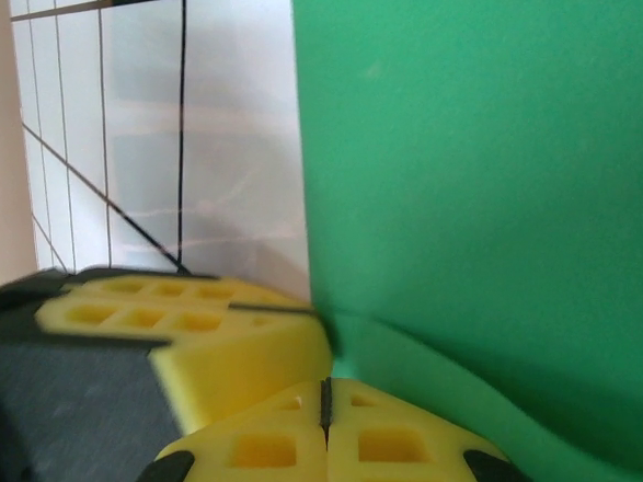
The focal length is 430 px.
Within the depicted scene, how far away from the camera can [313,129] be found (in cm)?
10.2

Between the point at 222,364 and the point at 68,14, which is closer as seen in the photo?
the point at 222,364

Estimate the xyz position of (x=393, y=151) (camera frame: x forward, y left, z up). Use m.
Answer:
(0.085, -0.014, 0.017)

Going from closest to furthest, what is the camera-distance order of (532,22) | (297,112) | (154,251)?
1. (532,22)
2. (297,112)
3. (154,251)

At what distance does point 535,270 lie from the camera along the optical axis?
2.63 inches

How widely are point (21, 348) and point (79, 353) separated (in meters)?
0.011

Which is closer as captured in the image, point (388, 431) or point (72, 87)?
point (388, 431)

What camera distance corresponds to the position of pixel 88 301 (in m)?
0.101

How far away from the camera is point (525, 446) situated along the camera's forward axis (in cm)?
6.7

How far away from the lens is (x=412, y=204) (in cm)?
8.3

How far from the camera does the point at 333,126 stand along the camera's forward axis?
0.319 ft

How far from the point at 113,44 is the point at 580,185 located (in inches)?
8.40

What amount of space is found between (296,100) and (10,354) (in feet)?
0.263

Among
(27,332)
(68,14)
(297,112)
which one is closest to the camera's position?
(27,332)

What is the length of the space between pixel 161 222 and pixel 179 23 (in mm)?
79

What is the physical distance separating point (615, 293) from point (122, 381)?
0.082 m

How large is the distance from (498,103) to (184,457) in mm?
71

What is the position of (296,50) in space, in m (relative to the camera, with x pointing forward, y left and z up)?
(0.103, 0.006, 0.045)

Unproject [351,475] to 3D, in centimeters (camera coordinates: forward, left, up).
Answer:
(5.6, -0.4, -3.1)

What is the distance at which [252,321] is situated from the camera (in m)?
0.097

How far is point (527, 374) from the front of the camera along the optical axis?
7.0 cm

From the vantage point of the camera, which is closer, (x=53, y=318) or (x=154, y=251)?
(x=53, y=318)

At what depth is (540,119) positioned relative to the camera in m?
0.064
